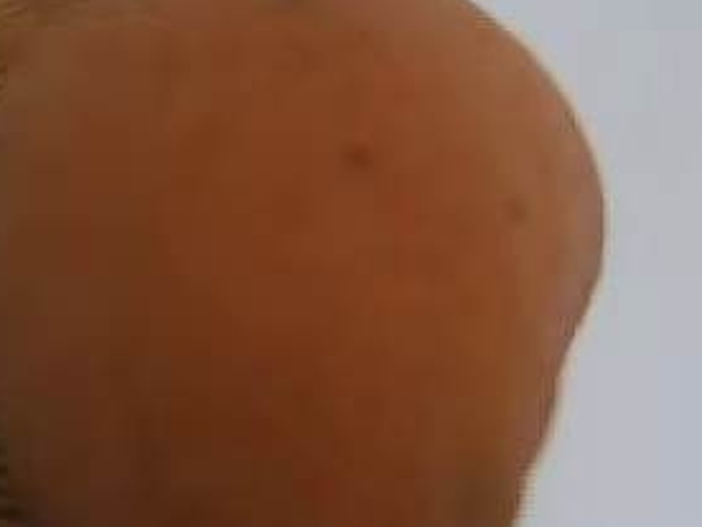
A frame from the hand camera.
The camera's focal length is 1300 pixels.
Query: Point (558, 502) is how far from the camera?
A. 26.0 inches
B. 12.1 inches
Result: B. 12.1 inches
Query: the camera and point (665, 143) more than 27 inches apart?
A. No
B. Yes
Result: A. No
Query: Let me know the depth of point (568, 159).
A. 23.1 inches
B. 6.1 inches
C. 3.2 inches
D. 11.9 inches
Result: D. 11.9 inches
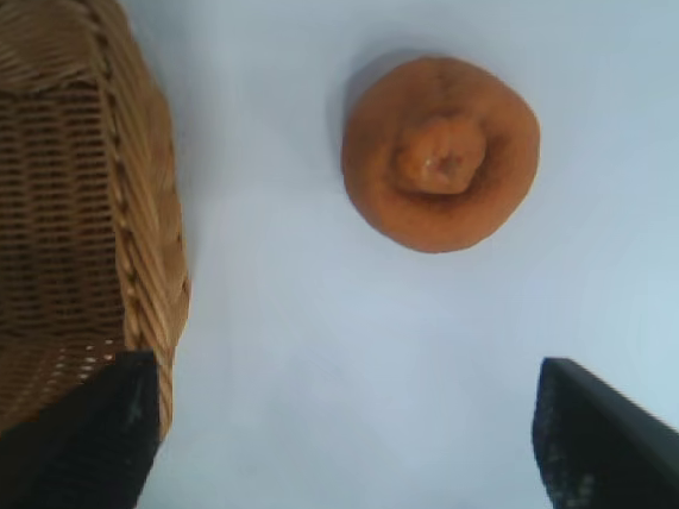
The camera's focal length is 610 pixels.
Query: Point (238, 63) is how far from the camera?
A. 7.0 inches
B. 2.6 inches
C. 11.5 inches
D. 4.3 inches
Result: C. 11.5 inches
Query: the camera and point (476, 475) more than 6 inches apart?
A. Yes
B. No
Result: A. Yes
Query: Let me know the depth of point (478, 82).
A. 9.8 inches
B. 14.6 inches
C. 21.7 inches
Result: A. 9.8 inches
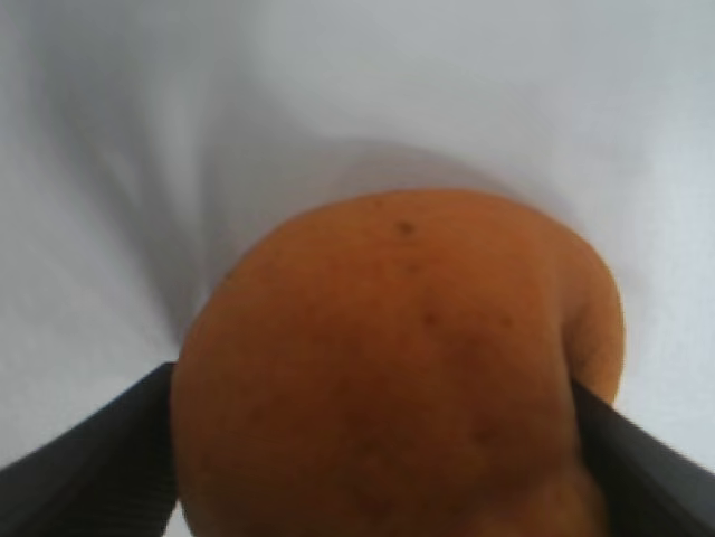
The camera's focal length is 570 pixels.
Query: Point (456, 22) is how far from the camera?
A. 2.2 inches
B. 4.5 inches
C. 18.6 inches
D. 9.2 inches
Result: B. 4.5 inches
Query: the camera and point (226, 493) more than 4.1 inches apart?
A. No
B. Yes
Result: A. No
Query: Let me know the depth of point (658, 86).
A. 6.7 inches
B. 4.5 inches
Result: B. 4.5 inches
